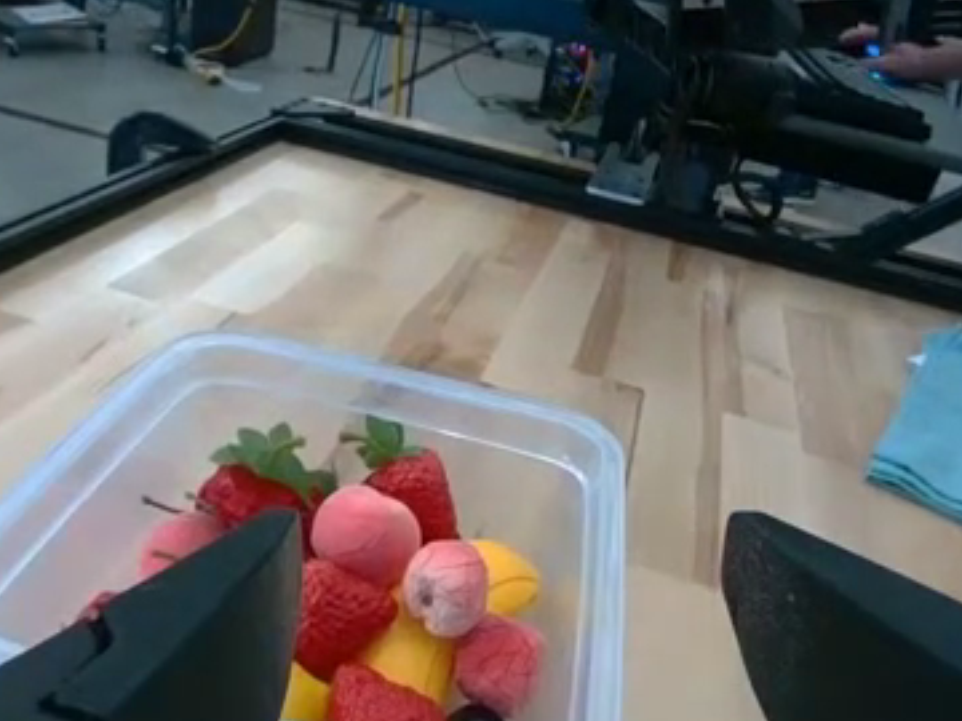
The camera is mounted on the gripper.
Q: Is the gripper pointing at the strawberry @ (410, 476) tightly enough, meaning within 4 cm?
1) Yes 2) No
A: 2
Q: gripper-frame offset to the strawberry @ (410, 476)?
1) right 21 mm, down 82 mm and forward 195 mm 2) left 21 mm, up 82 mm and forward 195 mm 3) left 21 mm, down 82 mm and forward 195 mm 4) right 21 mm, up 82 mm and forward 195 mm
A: 3
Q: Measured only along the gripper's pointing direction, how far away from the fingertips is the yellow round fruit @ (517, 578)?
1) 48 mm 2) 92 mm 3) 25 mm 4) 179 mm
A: 4
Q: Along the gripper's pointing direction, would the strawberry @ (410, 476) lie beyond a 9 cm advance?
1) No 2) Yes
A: 2
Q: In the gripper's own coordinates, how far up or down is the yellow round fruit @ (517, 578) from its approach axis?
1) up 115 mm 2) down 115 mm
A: 2
